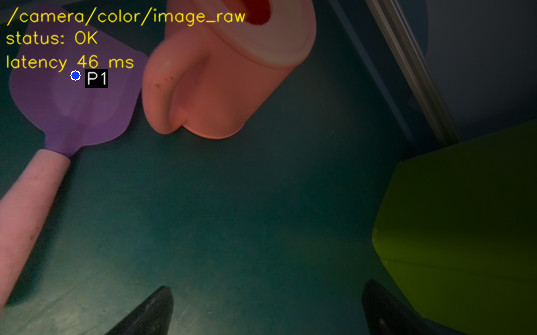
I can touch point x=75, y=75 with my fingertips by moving 144 millimeters to the left, 92 millimeters up and 105 millimeters forward.
